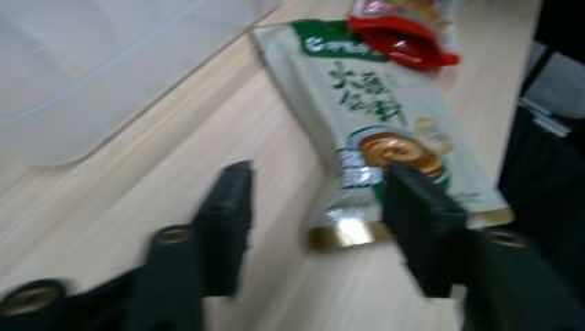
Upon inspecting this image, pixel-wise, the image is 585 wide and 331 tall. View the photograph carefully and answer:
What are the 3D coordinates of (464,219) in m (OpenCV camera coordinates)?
(0.040, 0.013, 0.070)

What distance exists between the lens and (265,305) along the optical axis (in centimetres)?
14.0

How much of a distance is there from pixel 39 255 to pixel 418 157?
0.197 m

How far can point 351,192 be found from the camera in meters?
0.151

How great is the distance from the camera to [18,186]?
0.477 ft

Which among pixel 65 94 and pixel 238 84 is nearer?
pixel 65 94

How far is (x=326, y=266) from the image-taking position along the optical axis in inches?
6.01

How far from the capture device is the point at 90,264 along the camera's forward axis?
13.6 centimetres

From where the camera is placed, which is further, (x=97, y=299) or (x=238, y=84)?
(x=238, y=84)

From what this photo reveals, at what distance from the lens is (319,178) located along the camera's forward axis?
176 millimetres

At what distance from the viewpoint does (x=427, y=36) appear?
22.1 cm

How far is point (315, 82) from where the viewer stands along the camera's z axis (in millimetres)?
187

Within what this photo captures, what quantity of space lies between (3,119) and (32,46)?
0.367ft

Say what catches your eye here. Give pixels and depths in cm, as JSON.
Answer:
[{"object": "green pouch", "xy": [375, 116], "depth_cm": 18.9}]

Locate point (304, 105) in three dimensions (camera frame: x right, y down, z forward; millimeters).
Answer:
(7, -37, 185)

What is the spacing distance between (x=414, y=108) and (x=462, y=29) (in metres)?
0.130

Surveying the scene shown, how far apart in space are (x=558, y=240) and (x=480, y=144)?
120 millimetres

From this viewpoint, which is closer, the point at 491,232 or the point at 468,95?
the point at 491,232
